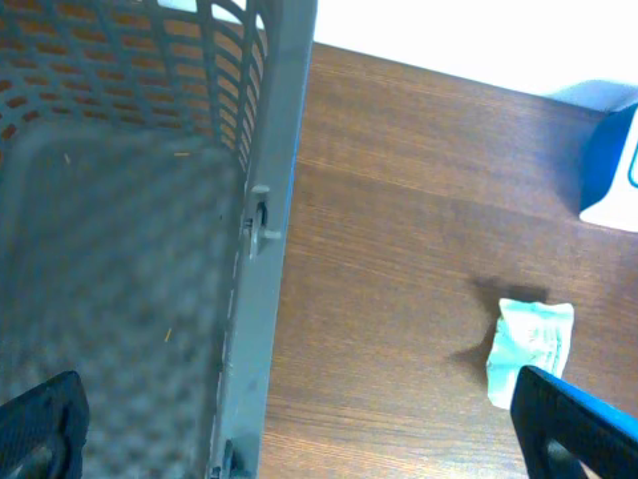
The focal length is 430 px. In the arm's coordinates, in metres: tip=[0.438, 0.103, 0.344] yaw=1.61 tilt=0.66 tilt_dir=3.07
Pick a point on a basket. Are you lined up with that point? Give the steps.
Basket: pixel (91, 119)
Spot straight below the gripper: (271, 342)
Offset right in the image ≈ -0.188 m
Offset up in the image ≈ 0.220 m
Image right, in the arm's axes = (cos(yaw), sin(yaw)) = (cos(1.61), sin(1.61)) = (-0.039, 0.999)
Image up, in the arm's axes = (-sin(yaw), cos(yaw)) = (-0.999, -0.039)
Move = offset right × image right + offset up × image up = -0.188 × (-0.039, 0.999) + 0.220 × (-0.999, -0.039) = (-0.212, -0.196) m
New position = tip + move = (0.438, 0.103) + (-0.212, -0.196) = (0.226, -0.093) m
Length of the move = √((-0.212)² + (-0.196)²) = 0.289 m
Lined up (within 0.02 m)? 0.289 ≥ 0.02, so no
